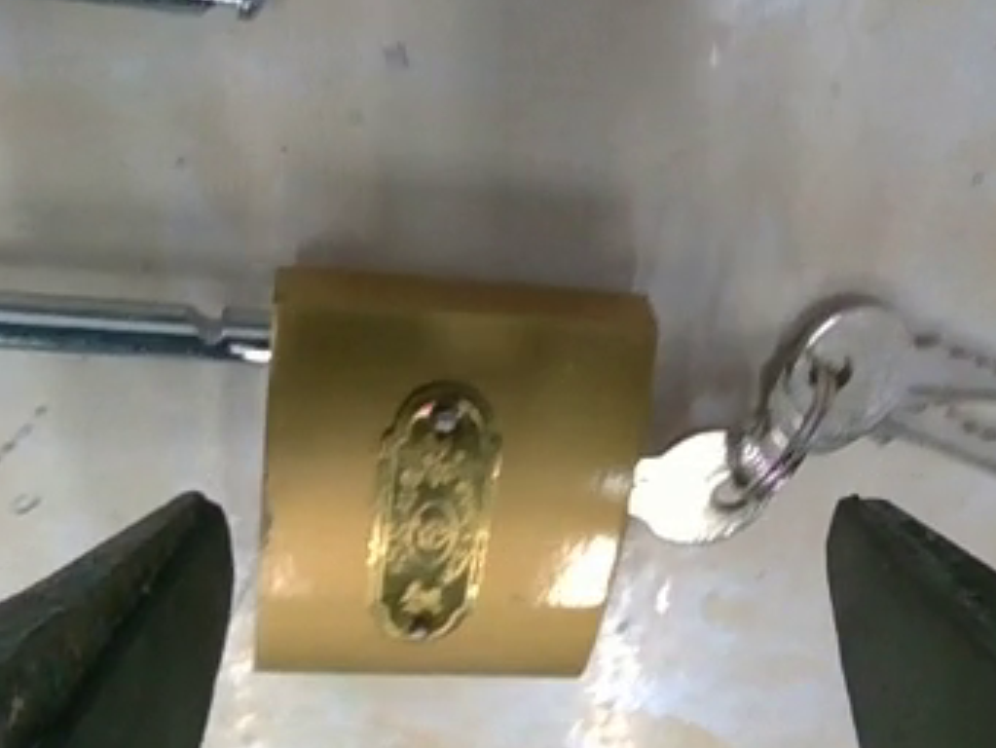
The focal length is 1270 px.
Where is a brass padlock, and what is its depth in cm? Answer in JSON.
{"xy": [457, 419], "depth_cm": 15.1}
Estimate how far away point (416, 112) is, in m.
0.14
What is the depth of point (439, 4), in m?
0.14
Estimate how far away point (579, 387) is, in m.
0.15
